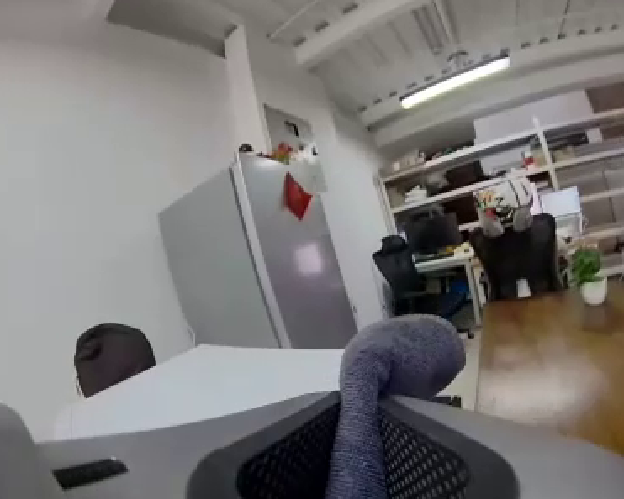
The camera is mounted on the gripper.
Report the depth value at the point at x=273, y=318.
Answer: Approx. 80.7 cm.
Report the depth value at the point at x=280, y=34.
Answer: Approx. 172.0 cm.
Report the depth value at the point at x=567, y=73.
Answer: Approx. 178.7 cm.
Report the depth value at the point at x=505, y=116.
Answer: Approx. 275.4 cm.
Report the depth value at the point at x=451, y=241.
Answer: Approx. 247.2 cm.
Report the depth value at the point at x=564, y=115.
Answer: Approx. 220.7 cm.
